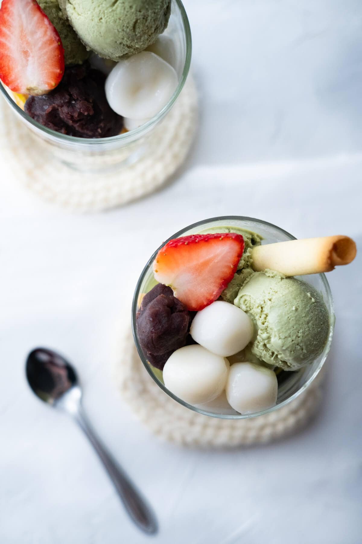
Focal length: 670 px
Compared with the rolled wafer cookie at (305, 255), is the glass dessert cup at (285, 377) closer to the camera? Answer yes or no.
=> No.
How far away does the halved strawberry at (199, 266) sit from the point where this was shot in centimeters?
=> I'd say 28.4cm.
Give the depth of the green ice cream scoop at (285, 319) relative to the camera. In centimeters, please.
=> 27.8cm from the camera.
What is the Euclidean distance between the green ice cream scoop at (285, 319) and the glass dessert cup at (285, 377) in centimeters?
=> Looks like 4.1cm.
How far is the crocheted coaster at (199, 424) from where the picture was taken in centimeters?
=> 34.1cm, roughly.
